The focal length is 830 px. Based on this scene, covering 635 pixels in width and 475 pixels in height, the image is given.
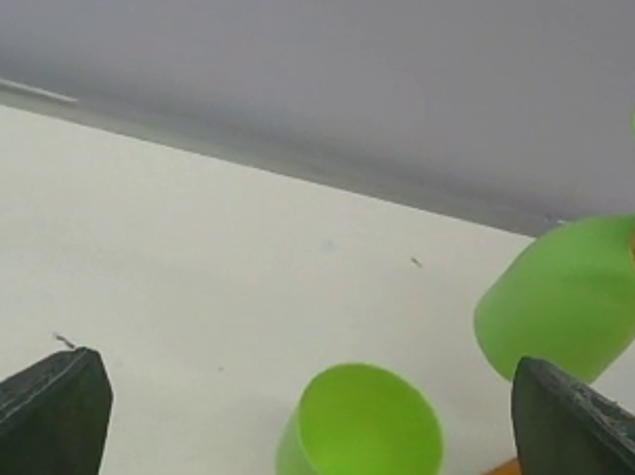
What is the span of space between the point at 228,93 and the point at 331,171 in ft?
0.427

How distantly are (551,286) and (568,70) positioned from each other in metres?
0.360

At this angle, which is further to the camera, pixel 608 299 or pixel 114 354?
pixel 114 354

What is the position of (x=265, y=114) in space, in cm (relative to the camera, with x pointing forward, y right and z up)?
(79.0, -4.9, 11.6)

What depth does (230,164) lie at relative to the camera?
777 mm

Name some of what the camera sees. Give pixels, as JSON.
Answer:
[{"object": "hanging green glass", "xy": [568, 291]}]

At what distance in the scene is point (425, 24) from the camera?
27.80 inches

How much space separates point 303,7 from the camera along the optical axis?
0.701 metres

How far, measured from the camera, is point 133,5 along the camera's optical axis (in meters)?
0.711

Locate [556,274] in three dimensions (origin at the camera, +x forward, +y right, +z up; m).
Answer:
(0.430, 0.125, -0.019)

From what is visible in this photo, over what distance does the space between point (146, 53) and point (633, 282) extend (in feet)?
1.623

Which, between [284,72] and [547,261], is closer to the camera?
[547,261]

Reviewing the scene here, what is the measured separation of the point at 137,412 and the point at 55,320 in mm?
97

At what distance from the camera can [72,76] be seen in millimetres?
770

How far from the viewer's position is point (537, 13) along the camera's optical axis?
27.17 inches

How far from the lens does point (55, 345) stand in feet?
1.975

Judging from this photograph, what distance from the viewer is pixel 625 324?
0.425 meters
